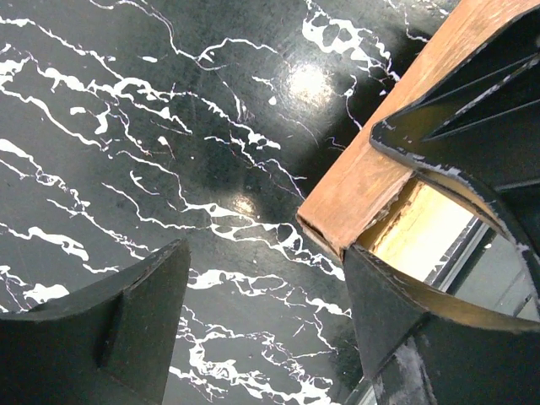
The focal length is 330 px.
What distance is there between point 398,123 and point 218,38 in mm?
156

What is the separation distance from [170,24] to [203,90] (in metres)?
0.05

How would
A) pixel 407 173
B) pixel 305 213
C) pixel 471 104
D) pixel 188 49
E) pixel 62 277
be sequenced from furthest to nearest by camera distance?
pixel 62 277, pixel 188 49, pixel 305 213, pixel 407 173, pixel 471 104

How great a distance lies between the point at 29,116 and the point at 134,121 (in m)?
0.08

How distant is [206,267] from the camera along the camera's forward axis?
0.28 metres

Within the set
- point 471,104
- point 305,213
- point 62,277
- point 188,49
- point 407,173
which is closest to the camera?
point 471,104

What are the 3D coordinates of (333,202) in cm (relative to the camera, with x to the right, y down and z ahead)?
(3.0, -0.2, 16.0)

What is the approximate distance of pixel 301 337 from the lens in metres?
0.30

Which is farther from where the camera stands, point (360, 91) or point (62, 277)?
point (62, 277)

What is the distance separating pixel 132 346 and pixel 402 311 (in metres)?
0.07

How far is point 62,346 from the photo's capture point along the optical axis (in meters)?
0.06

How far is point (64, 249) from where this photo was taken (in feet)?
0.91

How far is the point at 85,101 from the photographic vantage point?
0.814 feet

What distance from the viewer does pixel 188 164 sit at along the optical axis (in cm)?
26.1

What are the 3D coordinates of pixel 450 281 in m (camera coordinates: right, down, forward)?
(0.158, 0.067, 0.289)

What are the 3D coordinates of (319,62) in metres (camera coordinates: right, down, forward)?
(0.036, -0.106, 0.242)

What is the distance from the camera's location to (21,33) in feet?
0.77

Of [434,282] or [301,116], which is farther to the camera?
[434,282]

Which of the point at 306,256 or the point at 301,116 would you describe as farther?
the point at 306,256

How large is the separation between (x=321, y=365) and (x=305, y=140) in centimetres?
21.0

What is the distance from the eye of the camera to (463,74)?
12.6 cm

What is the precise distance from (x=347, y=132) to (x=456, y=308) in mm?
199

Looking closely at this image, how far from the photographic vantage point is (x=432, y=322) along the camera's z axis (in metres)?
0.07
